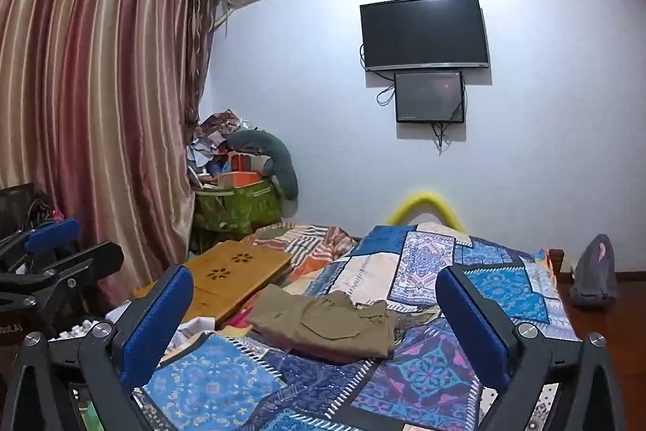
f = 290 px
How long is it, the green bag seen at x=244, y=208?
=> Looks like 60.5 cm.
What's the camera's distance to the patchwork bedspread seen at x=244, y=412?
=> The patchwork bedspread sits about 34.2 cm away.
the green bag seen at x=244, y=208, width
=> The green bag seen at x=244, y=208: about 28.4 cm.
distance the patchwork bedspread seen at x=244, y=412 and the green bag seen at x=244, y=208
=> I get 145.4 cm.
Along the viewing direction, how far away is the green bag seen at x=244, y=208?
=> It's about 174.4 cm away.
